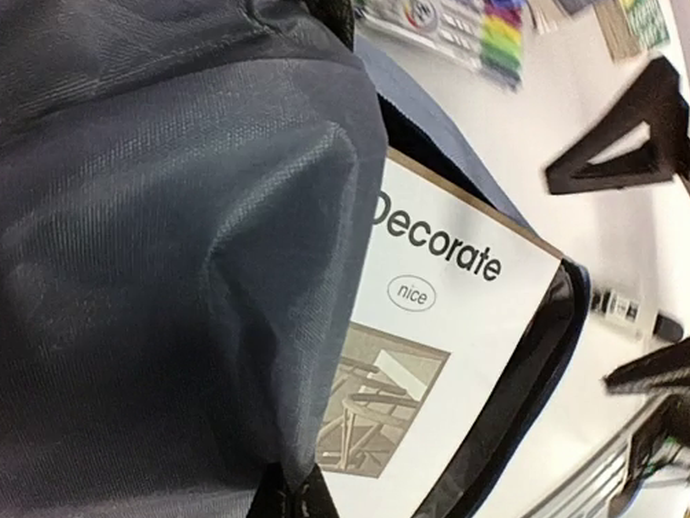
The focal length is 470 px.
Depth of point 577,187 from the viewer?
Estimated at 20.1 cm.
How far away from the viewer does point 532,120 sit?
I'd estimate 34.2 cm.
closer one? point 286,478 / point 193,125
That's point 286,478.
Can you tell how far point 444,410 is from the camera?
It's roughly 23.0 cm from the lens.
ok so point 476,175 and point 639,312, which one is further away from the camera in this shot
Point 639,312 is further away.
